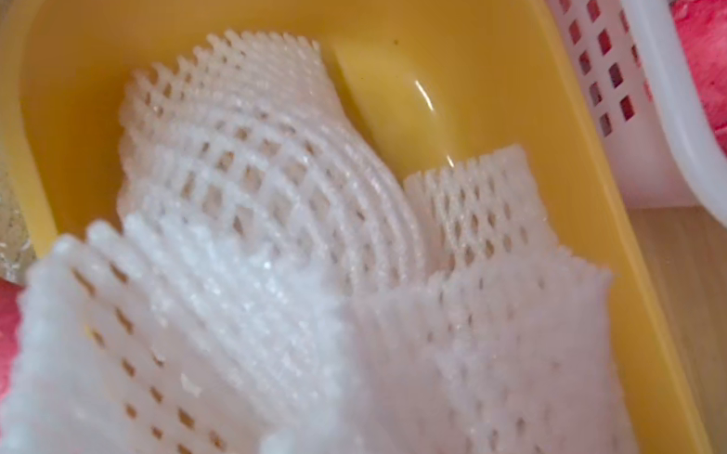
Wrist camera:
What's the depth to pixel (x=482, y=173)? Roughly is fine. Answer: 217 mm.
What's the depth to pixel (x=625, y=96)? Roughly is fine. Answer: 197 mm.
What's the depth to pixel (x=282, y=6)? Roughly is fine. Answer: 228 mm.
